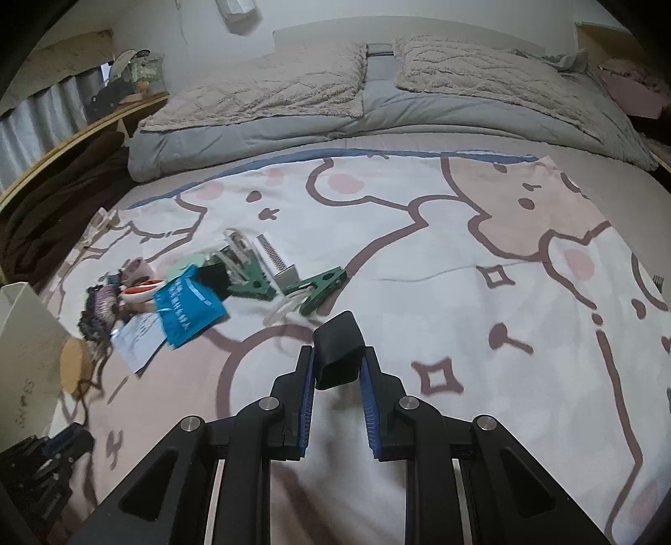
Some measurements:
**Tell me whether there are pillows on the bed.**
Yes, there are pillows at the far end of the bed.

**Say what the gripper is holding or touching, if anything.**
The gripper is holding a small black block-like object between its fingertips.

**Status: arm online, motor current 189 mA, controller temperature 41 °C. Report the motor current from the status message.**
The motor current is 189 mA.

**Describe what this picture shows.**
A black two-fingered gripper is over a bed with a cartoon-patterned cover, with a pile of small items including a blue packet and green clips to the left and quilted pillows at the far end.

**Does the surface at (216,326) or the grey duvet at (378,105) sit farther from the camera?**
The grey duvet at (378,105).

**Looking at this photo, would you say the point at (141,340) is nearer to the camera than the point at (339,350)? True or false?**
False.

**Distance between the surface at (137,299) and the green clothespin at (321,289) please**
7.8 in.

